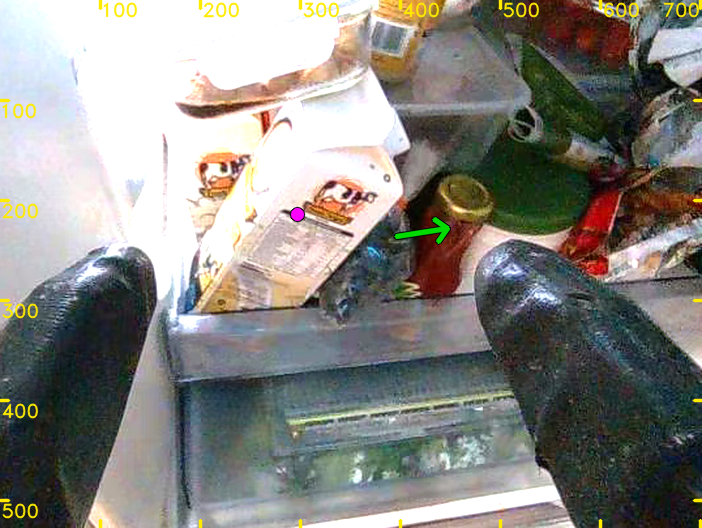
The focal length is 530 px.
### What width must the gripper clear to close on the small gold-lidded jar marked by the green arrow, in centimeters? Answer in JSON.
{"estimate_cm": 3.9}

